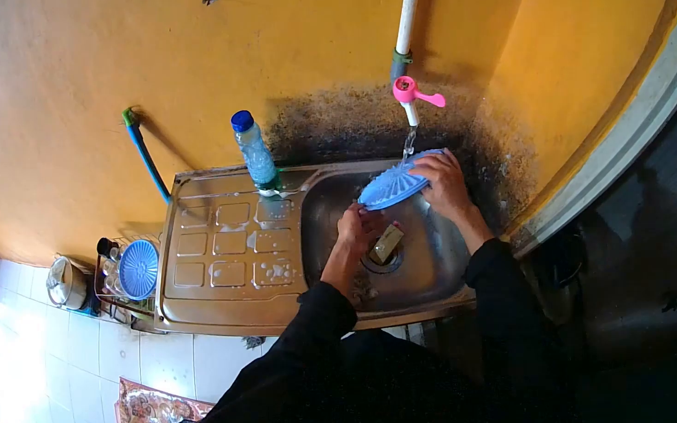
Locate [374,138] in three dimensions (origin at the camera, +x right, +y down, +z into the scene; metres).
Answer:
(0.080, -0.167, 0.629)

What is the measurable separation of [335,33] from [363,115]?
0.200m

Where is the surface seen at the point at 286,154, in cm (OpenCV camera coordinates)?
(-12.2, -13.3, 64.9)

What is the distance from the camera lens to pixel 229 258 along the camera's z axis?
57.1cm

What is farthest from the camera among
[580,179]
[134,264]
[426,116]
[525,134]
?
[134,264]

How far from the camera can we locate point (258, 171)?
0.585 m

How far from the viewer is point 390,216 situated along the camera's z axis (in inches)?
28.97

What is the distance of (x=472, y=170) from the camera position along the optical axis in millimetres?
628

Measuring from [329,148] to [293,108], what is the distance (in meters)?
0.142

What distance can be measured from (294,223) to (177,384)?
132.7cm

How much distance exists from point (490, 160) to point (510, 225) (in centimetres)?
15.0

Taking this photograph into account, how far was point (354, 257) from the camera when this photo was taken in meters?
0.484

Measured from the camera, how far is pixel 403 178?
507 millimetres

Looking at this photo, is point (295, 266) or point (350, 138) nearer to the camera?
point (295, 266)

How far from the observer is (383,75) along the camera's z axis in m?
0.472

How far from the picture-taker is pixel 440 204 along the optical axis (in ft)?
1.452

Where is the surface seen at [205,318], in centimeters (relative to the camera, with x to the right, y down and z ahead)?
(-27.7, 22.2, 51.1)

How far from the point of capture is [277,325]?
510 mm

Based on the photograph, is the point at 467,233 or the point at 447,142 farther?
the point at 447,142

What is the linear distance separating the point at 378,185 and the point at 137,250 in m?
0.822

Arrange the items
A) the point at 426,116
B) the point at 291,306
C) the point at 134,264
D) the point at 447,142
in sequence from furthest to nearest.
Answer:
1. the point at 134,264
2. the point at 447,142
3. the point at 426,116
4. the point at 291,306

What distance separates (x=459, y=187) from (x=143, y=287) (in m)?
0.922
